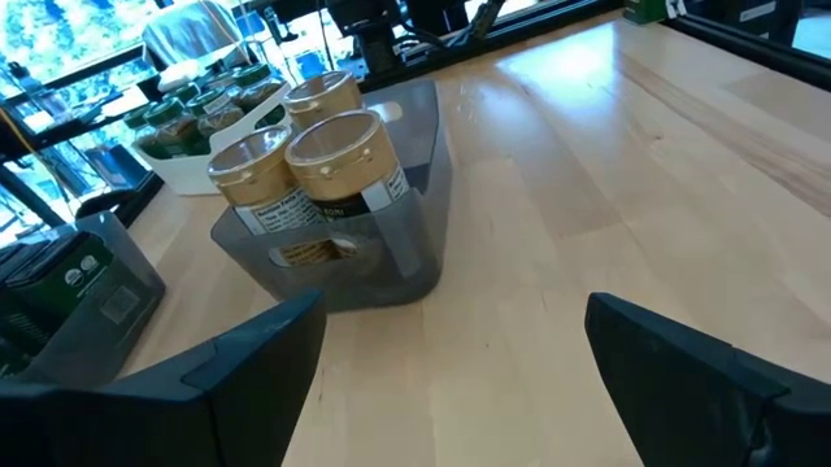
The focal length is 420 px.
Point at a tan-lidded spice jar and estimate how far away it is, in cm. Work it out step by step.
Location: (321, 97)
Opposite edges: (289, 111), (356, 85)
Apparent size = √((356 - 289)² + (111 - 85)²) = 72 px
True size ≈ 5.3 cm
Distance = focal length · true size / apparent size = 420 · 5.3 / 72 = 30.9 cm
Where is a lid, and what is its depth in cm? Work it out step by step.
Location: (169, 109)
Opposite edges: (147, 120), (183, 104)
Apparent size = √((183 - 147)² + (120 - 104)²) = 39 px
True size ≈ 4.4 cm
Distance = focal length · true size / apparent size = 420 · 4.4 / 39 = 47.4 cm
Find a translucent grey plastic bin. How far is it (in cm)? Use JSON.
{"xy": [387, 276], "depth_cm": 26.3}
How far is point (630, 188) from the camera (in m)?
0.294
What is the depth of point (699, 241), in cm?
24.1
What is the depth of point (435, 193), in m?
0.307
